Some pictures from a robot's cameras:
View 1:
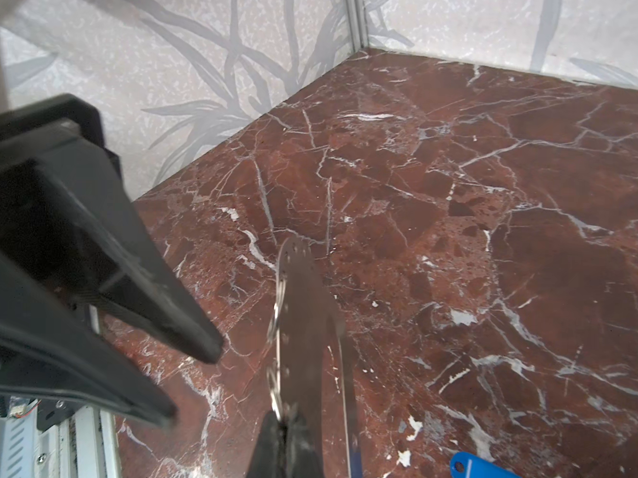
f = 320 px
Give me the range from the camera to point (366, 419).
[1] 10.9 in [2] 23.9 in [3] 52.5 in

1

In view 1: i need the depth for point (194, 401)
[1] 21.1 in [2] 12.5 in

2

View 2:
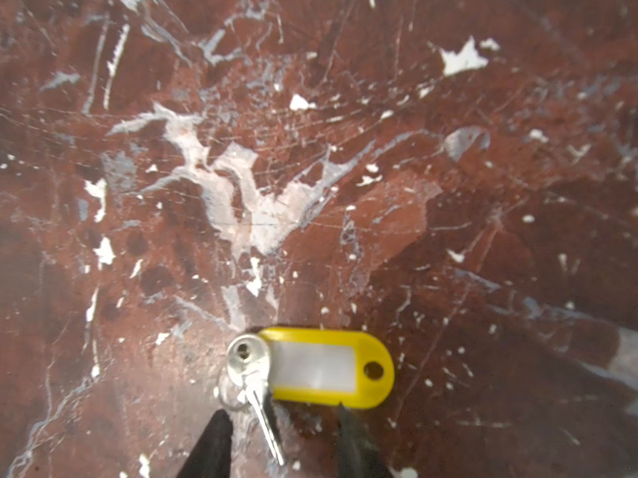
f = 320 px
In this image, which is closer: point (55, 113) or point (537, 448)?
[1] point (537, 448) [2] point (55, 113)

1

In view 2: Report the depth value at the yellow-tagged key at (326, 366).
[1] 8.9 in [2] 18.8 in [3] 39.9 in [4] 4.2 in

4

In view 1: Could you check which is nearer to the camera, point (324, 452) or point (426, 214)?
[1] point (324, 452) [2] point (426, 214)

1

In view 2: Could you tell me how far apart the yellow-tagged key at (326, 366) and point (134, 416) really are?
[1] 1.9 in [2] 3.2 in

2

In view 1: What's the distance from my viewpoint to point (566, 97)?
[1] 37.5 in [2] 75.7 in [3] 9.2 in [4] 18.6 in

4

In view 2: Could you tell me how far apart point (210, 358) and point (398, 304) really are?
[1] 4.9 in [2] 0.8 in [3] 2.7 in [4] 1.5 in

3

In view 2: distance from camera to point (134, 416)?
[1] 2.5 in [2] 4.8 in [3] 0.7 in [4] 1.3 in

2

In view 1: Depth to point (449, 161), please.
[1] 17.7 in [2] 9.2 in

1

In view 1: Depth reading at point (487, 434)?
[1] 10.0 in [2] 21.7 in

1

